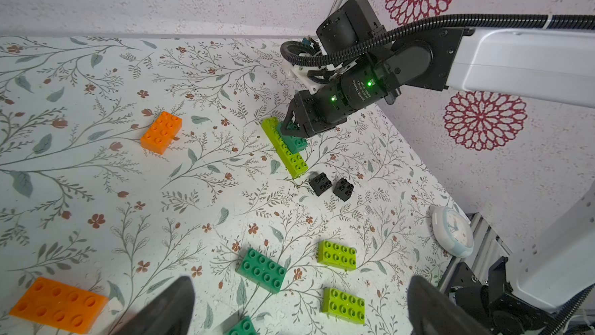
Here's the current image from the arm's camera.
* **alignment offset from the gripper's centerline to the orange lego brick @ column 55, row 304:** 24.4 centimetres left, then 13.1 centimetres down
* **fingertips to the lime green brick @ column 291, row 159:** 35.0 centimetres
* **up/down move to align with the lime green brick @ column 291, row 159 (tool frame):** 11.1 centimetres down
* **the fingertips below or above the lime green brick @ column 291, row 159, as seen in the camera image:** below
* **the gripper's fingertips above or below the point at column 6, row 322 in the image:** above
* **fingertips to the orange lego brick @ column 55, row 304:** 28.7 centimetres
